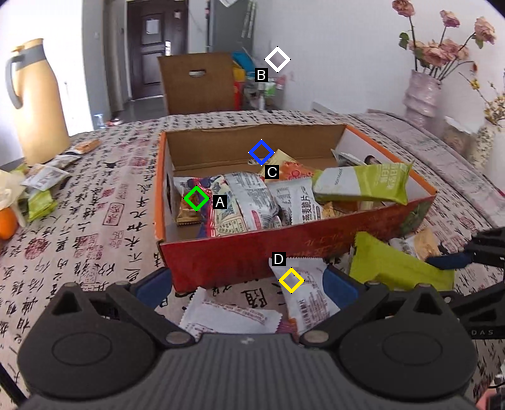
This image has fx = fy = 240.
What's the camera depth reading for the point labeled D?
0.177m
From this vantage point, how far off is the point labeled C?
0.381m
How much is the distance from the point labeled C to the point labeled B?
2.053m
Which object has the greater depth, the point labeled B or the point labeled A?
the point labeled B
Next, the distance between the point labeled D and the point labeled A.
0.160m
